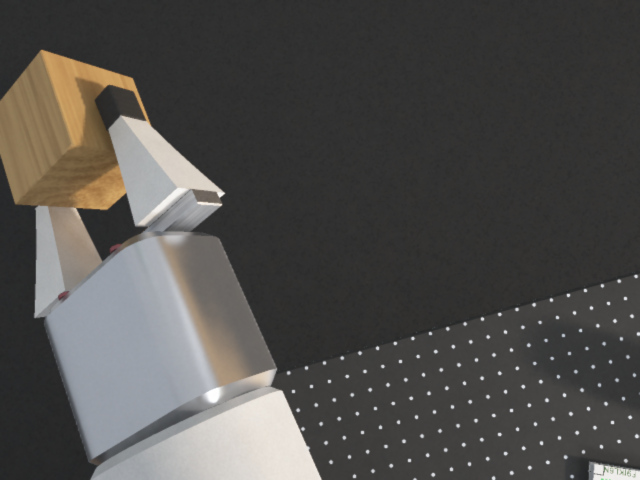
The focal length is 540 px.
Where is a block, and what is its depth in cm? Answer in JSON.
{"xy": [60, 135], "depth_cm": 19.3}
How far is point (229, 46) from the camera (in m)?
1.29
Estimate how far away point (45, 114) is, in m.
0.20
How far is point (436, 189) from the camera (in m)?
1.23
